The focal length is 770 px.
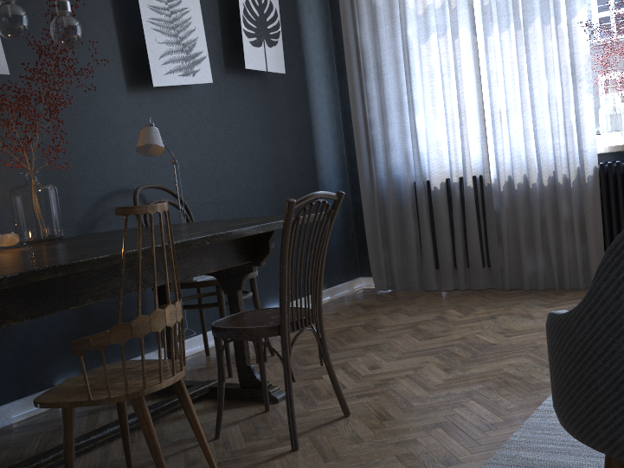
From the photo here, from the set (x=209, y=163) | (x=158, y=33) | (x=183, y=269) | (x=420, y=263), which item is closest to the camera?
(x=183, y=269)

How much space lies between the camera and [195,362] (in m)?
3.89

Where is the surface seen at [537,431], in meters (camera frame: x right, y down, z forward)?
(0.70, 0.61, 2.37)

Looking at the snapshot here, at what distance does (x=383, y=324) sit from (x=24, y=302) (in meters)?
2.44

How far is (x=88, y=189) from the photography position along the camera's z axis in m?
3.62

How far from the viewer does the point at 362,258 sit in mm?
5622

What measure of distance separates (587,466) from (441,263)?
3.05m

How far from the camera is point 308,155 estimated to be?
518 cm

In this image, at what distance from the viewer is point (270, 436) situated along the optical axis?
263cm

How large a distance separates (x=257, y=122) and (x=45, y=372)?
2057 millimetres

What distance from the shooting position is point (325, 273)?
528 centimetres

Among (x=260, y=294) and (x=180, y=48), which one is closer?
(x=180, y=48)

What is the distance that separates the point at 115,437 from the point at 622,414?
2068 mm

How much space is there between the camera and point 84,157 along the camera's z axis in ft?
11.8

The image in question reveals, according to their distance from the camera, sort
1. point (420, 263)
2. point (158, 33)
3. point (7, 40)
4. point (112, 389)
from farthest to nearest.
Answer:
point (420, 263) → point (158, 33) → point (7, 40) → point (112, 389)

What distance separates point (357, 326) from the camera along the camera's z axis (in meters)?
4.29

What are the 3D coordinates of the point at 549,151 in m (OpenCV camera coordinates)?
(1.43, -0.49, 4.61)

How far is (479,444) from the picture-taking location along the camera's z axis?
2.33 m

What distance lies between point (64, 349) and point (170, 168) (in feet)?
3.72

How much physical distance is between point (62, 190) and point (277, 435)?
160cm

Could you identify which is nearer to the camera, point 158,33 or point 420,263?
point 158,33

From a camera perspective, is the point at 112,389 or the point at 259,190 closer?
the point at 112,389

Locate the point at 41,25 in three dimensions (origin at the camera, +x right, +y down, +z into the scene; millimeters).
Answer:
(-1204, -927, 3451)
